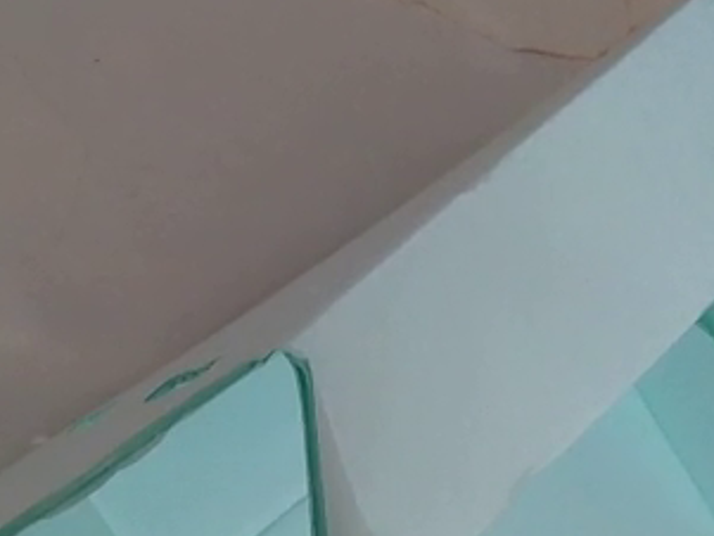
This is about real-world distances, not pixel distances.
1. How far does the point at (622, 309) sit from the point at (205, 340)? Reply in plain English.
0.100 m
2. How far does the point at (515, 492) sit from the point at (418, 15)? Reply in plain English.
0.177 m
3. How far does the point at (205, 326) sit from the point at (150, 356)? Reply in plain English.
0.015 m
